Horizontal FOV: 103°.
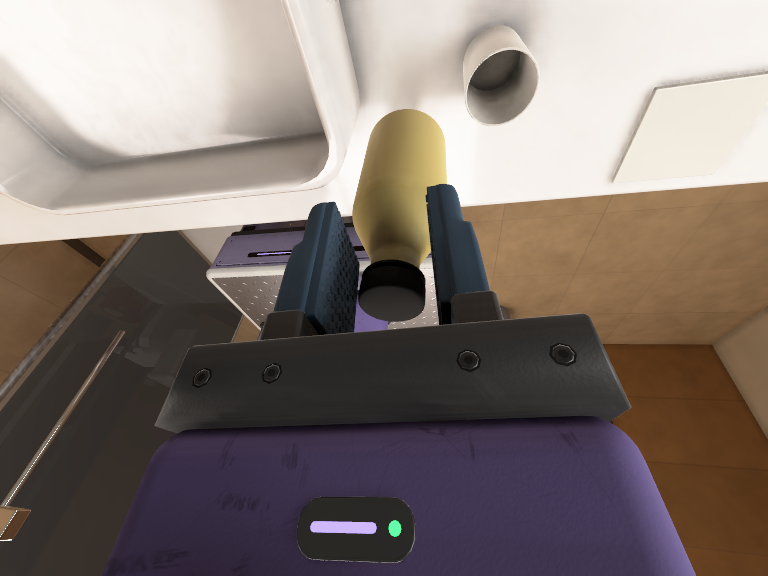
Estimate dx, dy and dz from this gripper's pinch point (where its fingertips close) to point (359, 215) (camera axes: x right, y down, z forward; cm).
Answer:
(-1.4, -1.2, 2.4)

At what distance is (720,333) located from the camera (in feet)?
7.76

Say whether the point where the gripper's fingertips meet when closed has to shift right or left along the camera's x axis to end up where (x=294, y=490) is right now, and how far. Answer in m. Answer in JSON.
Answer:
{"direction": "left", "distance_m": 0.018}

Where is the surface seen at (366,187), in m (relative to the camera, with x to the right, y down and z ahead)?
(-0.009, -0.050, 0.151)

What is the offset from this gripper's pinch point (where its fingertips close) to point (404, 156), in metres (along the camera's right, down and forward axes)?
(0.008, -0.042, 0.026)

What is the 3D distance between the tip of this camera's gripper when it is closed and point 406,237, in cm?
1.3

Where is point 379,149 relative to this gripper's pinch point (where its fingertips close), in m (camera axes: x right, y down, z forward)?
(-0.004, -0.051, 0.037)

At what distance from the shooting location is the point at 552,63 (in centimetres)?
35.8

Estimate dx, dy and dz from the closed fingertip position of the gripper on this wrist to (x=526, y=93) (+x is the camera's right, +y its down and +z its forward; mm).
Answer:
(151, -184, 198)

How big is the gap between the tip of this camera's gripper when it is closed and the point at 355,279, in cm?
2.5

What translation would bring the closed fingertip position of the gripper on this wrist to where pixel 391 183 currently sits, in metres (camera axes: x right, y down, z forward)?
(0.002, -0.025, 0.015)

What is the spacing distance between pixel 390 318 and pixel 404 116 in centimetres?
12.2

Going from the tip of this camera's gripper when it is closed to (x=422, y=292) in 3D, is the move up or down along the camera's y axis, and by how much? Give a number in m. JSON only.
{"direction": "down", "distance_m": 0.026}

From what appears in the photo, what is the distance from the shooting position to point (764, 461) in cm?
202.0

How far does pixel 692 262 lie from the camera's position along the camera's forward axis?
180.7 centimetres

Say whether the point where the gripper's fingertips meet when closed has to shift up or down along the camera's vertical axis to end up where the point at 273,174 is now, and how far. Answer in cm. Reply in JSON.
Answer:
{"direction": "up", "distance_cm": 12.0}

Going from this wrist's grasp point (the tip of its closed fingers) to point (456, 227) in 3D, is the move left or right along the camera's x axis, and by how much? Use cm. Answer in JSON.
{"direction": "right", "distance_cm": 2.1}

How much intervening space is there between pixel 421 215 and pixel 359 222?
0.105ft

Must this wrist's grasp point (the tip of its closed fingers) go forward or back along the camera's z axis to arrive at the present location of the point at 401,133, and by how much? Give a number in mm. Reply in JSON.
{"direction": "forward", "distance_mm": 40}

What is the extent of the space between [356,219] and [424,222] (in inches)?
1.42
